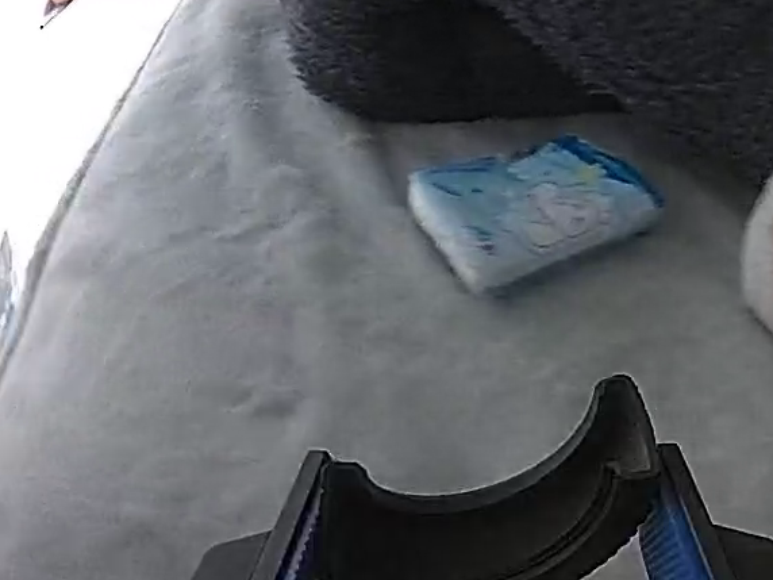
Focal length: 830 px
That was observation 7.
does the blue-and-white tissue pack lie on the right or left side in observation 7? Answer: Right
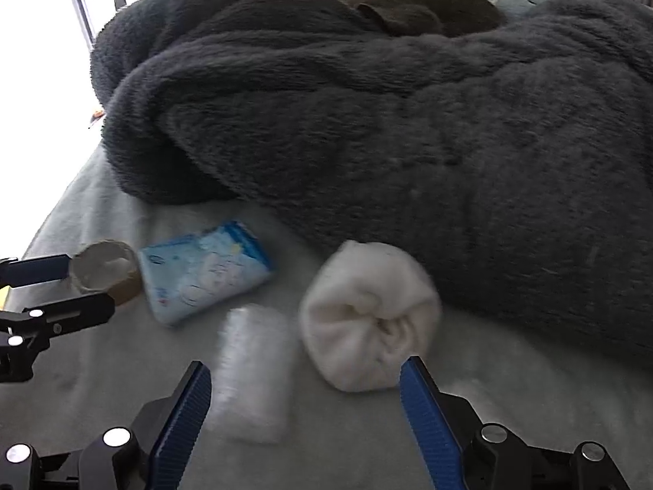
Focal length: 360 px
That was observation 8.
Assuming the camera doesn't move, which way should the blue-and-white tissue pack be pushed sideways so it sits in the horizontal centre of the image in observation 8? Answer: Right
